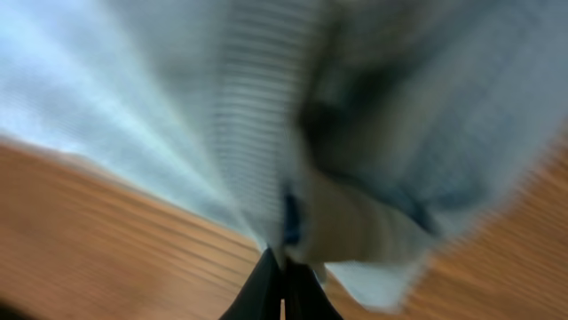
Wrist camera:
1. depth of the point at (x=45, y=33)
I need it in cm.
about 11.6 cm
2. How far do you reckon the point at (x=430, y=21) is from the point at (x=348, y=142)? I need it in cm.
about 4.6 cm
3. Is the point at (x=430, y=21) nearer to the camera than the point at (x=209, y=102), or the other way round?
the point at (x=430, y=21)
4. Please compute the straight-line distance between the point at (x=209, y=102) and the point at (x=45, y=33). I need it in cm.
about 7.4 cm
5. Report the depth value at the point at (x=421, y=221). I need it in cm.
about 11.4 cm
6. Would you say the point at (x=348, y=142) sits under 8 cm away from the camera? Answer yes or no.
no
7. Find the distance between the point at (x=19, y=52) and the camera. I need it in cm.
about 12.2 cm
